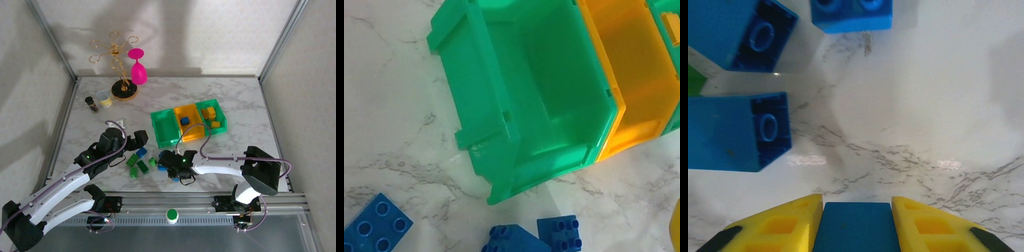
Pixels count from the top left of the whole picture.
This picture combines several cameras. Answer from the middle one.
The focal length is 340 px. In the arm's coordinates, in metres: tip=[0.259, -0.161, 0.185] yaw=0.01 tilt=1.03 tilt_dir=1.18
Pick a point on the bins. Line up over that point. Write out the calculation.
Bins: pixel (479, 77)
Where the gripper would land: (369, 229)
Gap right in the picture ≈ 0.057 m
Gap up in the picture ≈ 0.109 m
Picture right, in the arm's axes = (cos(yaw), sin(yaw)) = (cos(0.01), sin(0.01)) = (1.000, 0.010)
Picture up, in the arm's axes = (-sin(yaw), cos(yaw)) = (-0.010, 1.000)
Move = gap right × picture right + gap up × picture up = 0.057 × (1.000, 0.010) + 0.109 × (-0.010, 1.000) = (0.056, 0.110) m
New position = tip + move = (0.259, -0.161) + (0.056, 0.110) = (0.315, -0.051) m
Distance to move = √(0.056² + 0.110²) = 0.123 m
Already lined up (within 0.02 m)? 0.123 ≥ 0.02, so no
